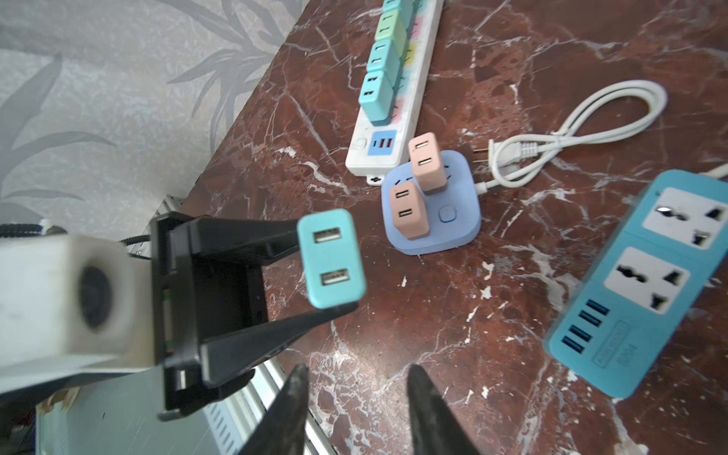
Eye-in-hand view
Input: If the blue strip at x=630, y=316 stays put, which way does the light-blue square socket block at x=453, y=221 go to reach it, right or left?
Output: right
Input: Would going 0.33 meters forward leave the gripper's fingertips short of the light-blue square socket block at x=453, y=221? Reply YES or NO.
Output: NO
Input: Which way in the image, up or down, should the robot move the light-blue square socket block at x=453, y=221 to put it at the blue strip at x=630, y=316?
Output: down
